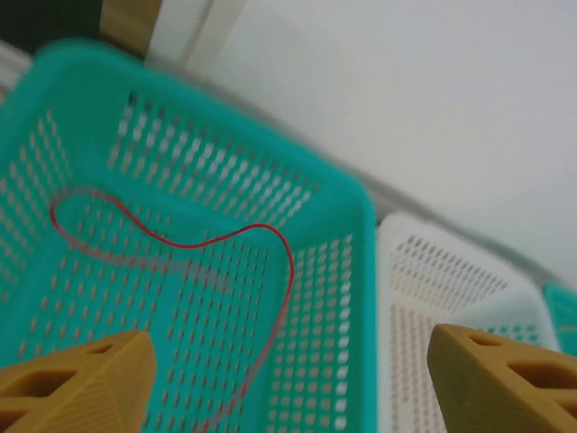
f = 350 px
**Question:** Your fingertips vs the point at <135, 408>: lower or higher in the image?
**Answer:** higher

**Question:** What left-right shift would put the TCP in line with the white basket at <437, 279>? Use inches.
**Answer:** 6.7 in to the right

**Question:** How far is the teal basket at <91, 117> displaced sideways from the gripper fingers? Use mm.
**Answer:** 133 mm to the left

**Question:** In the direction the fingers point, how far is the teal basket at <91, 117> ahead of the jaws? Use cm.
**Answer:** 17.0 cm

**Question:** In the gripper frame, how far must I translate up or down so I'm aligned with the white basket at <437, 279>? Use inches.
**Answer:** 6.7 in down

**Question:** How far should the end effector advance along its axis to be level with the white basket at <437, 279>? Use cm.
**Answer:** 25.7 cm

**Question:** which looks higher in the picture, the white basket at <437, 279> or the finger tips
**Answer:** the white basket at <437, 279>

